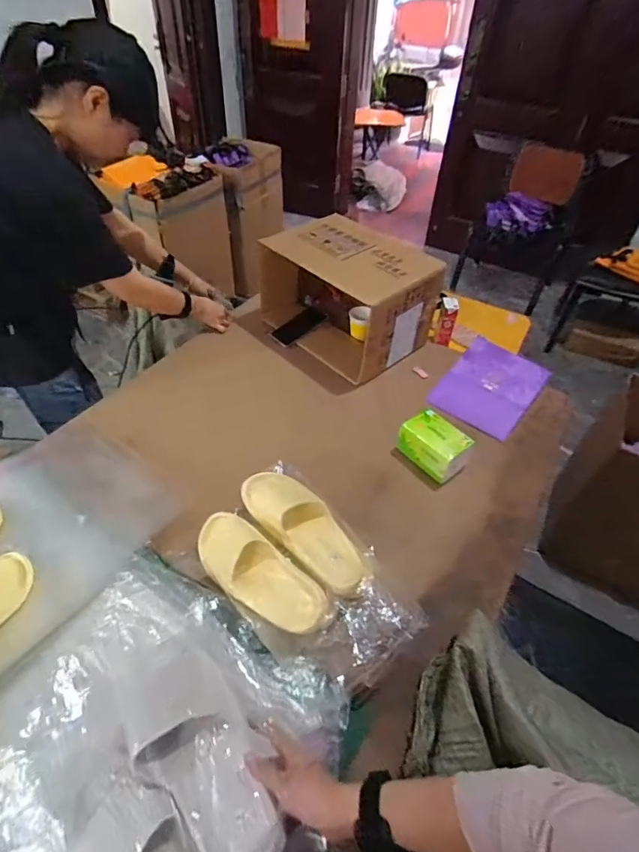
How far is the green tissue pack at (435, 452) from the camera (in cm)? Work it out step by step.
Endpoints: (403, 422), (461, 469)
Real span: about 15.8 cm
Span in pixels = sqrt((461 - 403)^2 + (469 - 422)^2) = 75 px
Focal length: about 440 px
Depth = focal length * real span / span in pixels = 440 * 15.8 / 75 = 92.7 cm
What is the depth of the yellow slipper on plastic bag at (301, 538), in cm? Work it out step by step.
Endpoints: (250, 476), (364, 585)
Real span: about 26.6 cm
Span in pixels = sqrt((364 - 250)^2 + (585 - 476)^2) = 158 px
Depth = focal length * real span / span in pixels = 440 * 26.6 / 158 = 74.1 cm
